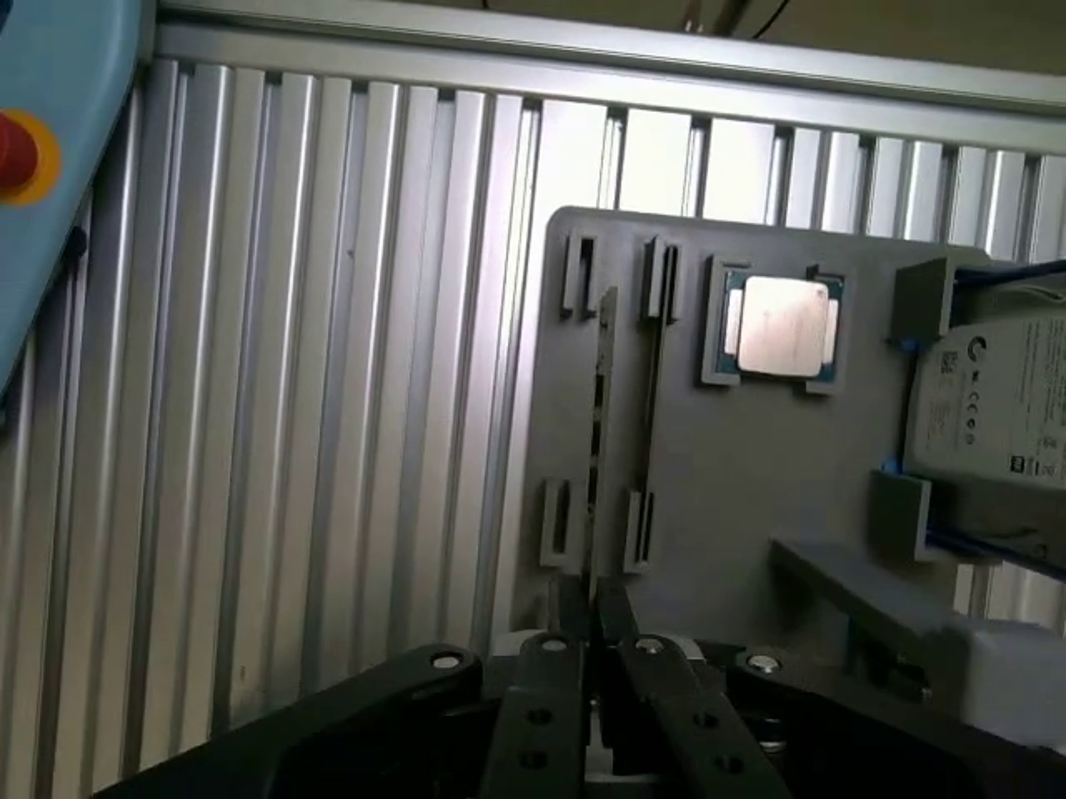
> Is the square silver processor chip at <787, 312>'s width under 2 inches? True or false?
True.
